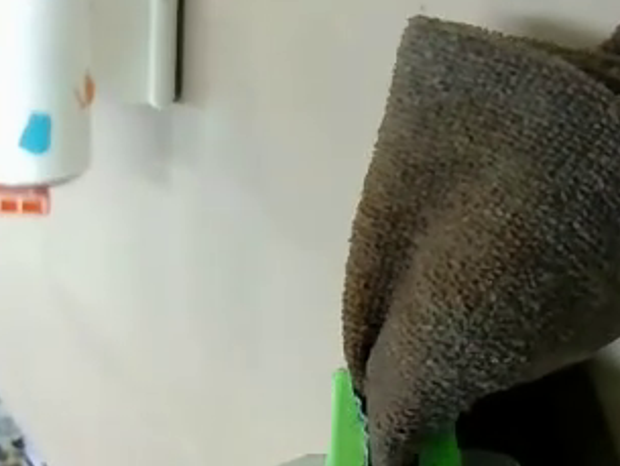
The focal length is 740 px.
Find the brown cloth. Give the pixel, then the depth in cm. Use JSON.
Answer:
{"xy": [537, 226], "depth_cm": 11.0}

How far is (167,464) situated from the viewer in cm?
36.3

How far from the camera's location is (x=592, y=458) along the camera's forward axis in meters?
0.161

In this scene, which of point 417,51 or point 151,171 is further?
point 151,171

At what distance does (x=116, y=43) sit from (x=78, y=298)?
0.633 feet

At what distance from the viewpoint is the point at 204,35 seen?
271mm

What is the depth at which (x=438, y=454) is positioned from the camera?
0.110m

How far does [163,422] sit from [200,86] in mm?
172

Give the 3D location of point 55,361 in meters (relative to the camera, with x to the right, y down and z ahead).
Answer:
(-0.174, 0.088, 0.485)

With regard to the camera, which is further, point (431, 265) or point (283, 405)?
point (283, 405)

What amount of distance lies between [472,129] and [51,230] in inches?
14.73

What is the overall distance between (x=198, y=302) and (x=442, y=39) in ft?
0.651

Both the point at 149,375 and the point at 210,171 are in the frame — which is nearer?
the point at 210,171

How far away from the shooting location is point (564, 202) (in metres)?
0.109

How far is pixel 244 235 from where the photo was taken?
0.268 m

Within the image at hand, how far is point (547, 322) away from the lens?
110 millimetres

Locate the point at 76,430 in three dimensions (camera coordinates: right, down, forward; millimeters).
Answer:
(-160, 135, 479)

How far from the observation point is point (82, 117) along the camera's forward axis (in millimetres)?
269
